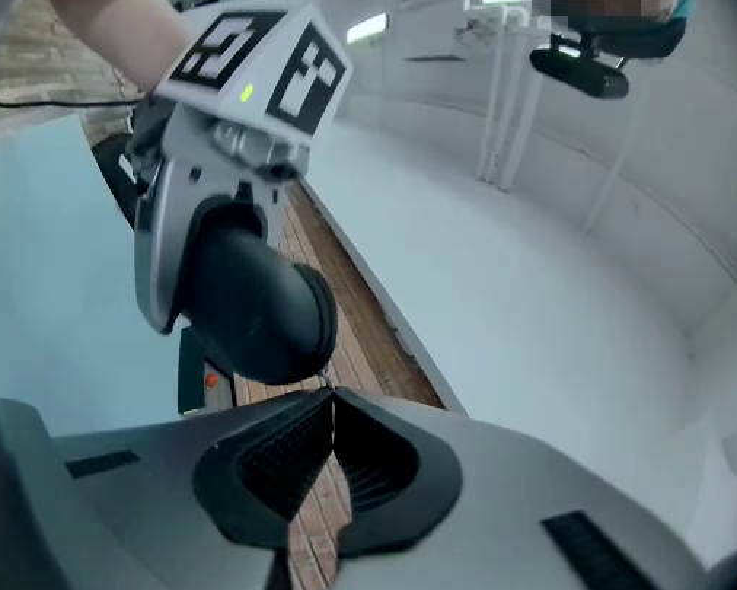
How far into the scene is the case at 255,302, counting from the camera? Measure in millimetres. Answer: About 109 mm
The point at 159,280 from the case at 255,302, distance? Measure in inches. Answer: About 2.6 in
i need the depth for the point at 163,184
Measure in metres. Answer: About 0.086 m
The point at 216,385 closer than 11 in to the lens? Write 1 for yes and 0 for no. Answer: 0
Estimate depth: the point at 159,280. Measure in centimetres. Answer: About 9.7 cm
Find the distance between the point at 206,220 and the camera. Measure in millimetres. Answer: About 123 mm
